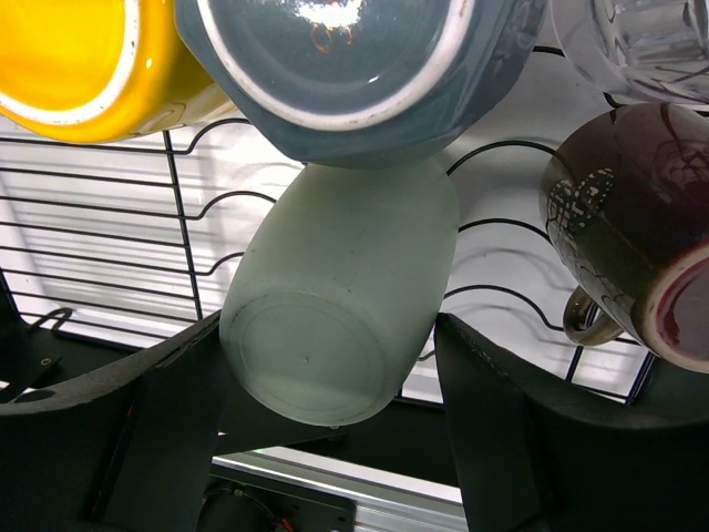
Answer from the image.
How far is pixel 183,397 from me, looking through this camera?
From the look of it, pixel 183,397 is 10.3 centimeters from the camera.
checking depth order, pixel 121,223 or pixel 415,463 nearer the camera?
Comparing how far pixel 121,223 and pixel 415,463 are from the camera, the nearer is pixel 415,463.
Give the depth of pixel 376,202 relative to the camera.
Measured from the camera, pixel 376,202 is 12.7 centimeters away.
